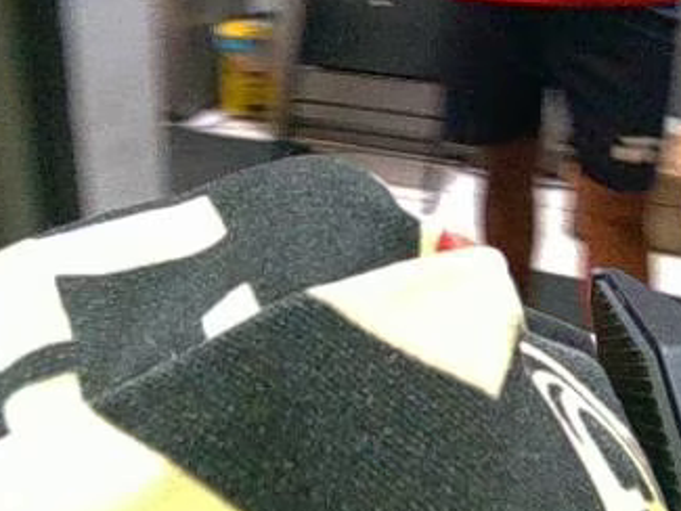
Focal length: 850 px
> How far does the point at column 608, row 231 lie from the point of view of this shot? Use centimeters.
112.9 cm.
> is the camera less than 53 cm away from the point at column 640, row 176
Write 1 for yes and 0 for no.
0
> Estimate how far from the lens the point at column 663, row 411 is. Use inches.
3.3 in.
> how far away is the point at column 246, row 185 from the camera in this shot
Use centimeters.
9.6 cm.
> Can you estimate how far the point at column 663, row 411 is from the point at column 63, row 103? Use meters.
1.078 m.
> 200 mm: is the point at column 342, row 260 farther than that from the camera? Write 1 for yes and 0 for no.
0
